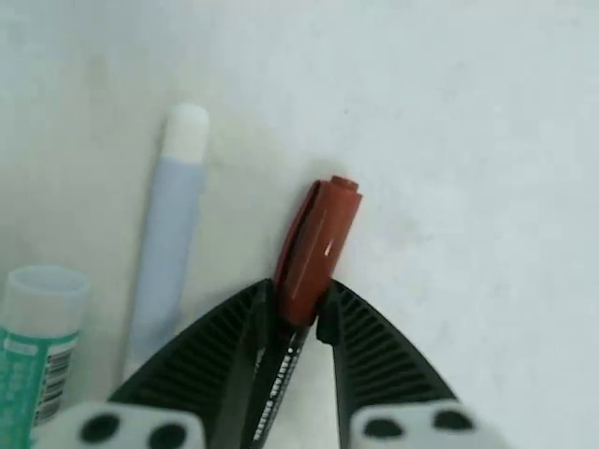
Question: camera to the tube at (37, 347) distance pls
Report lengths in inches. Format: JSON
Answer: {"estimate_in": 5.1}

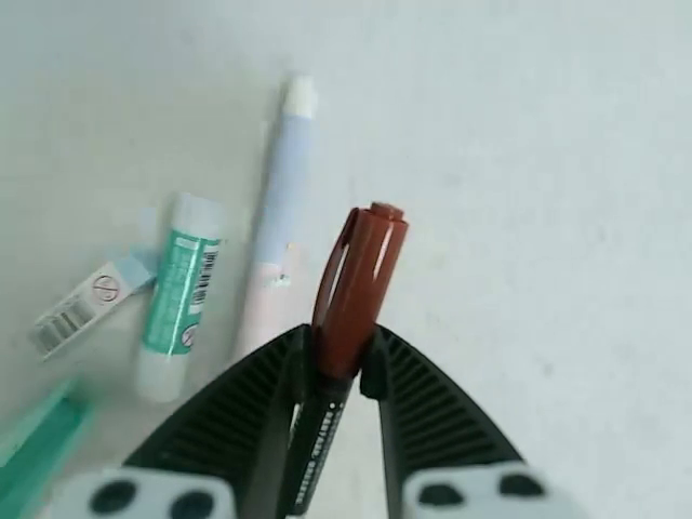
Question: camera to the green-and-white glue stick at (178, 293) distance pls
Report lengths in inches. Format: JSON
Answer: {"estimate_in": 7.5}

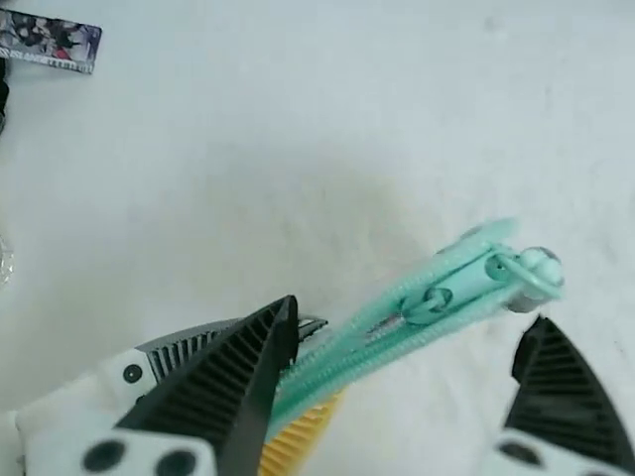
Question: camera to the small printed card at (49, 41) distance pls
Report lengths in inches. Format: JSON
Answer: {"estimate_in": 16.6}

